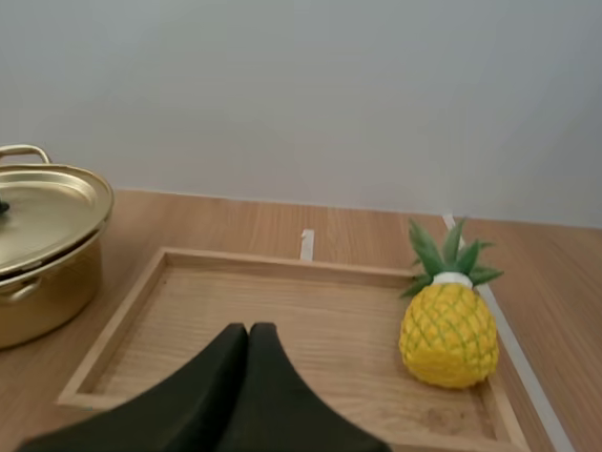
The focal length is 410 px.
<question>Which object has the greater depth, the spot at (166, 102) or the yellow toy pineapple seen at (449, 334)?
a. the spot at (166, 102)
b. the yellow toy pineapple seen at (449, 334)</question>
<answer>a</answer>
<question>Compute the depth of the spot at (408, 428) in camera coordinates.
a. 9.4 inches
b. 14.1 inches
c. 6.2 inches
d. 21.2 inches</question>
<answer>a</answer>
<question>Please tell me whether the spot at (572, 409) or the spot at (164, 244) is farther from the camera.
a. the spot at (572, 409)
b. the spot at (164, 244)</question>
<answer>b</answer>
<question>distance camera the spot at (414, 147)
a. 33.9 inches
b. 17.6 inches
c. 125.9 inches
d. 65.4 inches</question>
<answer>b</answer>
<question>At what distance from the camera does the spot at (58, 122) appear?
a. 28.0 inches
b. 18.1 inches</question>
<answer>b</answer>
